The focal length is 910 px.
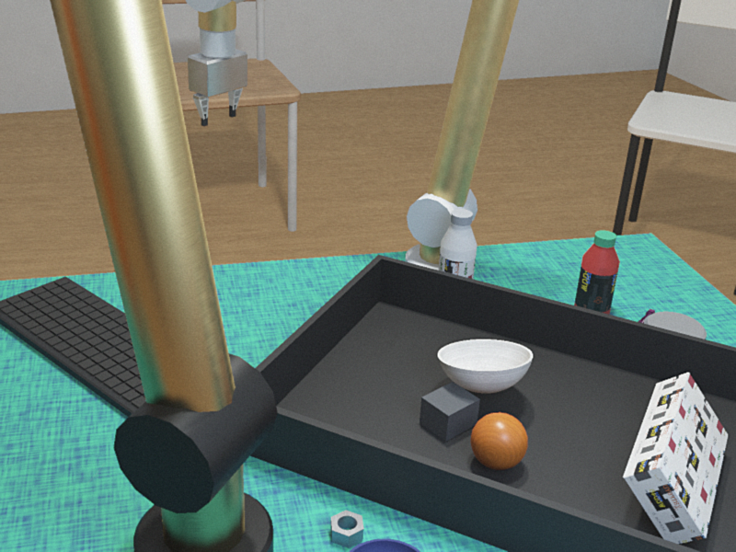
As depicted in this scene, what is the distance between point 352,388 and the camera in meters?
1.16

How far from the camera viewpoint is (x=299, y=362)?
3.771 ft

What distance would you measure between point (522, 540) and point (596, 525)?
0.276ft

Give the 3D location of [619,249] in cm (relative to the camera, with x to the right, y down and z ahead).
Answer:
(43.2, -4.5, 155.4)

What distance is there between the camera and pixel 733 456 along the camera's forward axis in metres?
1.07

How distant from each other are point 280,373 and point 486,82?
0.49 meters

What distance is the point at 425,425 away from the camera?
43.08 inches

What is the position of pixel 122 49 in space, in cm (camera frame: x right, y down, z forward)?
(-17.5, -16.2, 64.7)

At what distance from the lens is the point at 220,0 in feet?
4.56

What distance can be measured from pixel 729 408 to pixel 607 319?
0.612ft

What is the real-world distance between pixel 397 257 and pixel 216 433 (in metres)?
0.76

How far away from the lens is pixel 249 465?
1.02 m

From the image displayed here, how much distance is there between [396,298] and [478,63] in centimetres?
35.7

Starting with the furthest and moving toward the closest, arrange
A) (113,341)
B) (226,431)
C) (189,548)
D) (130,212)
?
(113,341)
(189,548)
(226,431)
(130,212)

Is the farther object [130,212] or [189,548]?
[189,548]

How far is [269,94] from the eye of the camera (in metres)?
2.71

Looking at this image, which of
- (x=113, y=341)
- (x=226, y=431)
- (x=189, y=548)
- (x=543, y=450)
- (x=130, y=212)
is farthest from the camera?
(x=113, y=341)

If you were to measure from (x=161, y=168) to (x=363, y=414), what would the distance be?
0.51 m

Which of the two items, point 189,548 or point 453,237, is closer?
point 189,548

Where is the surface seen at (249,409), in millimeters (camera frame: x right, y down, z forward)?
(-106, 120, 815)

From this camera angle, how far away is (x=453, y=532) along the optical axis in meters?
0.95

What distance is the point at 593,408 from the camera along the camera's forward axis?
3.754 ft

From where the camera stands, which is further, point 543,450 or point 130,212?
point 543,450
